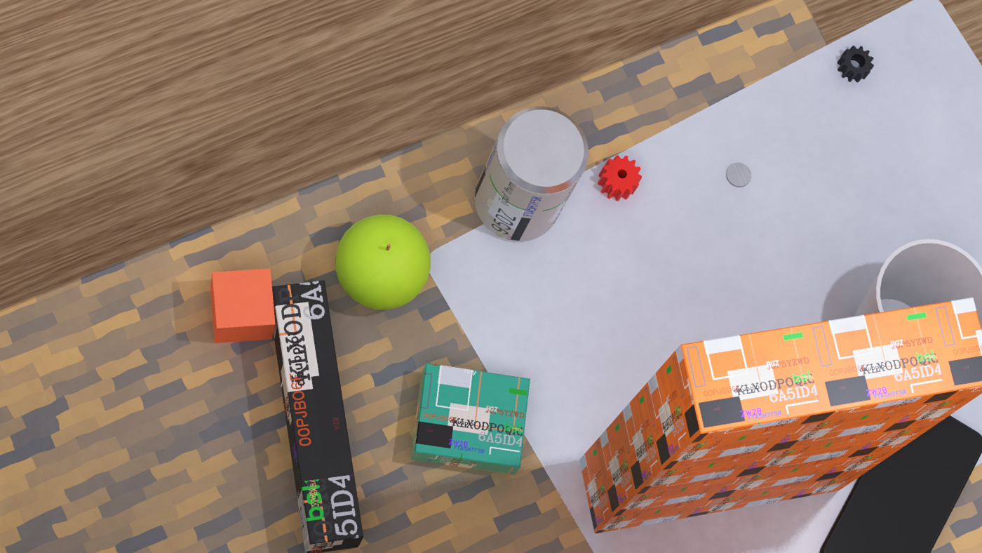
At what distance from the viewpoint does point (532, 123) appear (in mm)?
1671

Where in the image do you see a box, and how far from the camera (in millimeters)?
(470, 419), 1700 millimeters

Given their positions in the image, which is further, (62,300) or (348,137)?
(348,137)

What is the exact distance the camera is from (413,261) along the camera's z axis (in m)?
1.695

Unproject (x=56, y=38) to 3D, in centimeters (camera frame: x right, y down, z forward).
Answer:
(-47.5, -25.9, 256.7)

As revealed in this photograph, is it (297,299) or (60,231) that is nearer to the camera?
(297,299)

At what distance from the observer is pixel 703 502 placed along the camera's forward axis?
1675mm

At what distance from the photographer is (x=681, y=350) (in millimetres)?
1415

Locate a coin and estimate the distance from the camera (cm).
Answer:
(738, 175), 181.3 cm

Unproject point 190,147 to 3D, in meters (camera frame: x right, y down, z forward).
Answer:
(-0.327, -0.141, 2.554)

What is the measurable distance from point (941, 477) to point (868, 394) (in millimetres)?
364

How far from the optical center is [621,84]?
1823 millimetres

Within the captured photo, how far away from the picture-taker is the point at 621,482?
5.297 feet

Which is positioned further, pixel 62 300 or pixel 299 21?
pixel 299 21

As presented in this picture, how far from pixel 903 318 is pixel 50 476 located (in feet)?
2.045

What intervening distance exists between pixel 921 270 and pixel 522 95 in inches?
37.24

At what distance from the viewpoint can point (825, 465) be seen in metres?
1.620

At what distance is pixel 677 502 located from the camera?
1.647 meters

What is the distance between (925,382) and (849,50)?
1.574ft
